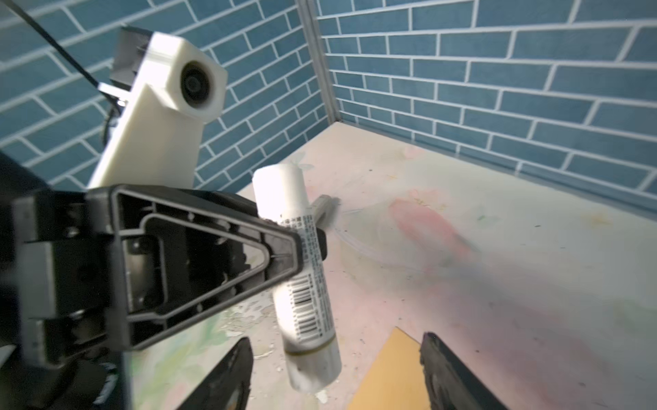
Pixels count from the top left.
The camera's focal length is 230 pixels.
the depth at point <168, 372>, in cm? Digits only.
36.5
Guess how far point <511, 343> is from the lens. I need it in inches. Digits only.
11.1
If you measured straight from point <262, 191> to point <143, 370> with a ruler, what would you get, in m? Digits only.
0.467
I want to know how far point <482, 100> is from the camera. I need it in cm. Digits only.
43.9
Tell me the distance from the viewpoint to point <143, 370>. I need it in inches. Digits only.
14.9
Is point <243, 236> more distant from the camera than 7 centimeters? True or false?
True.
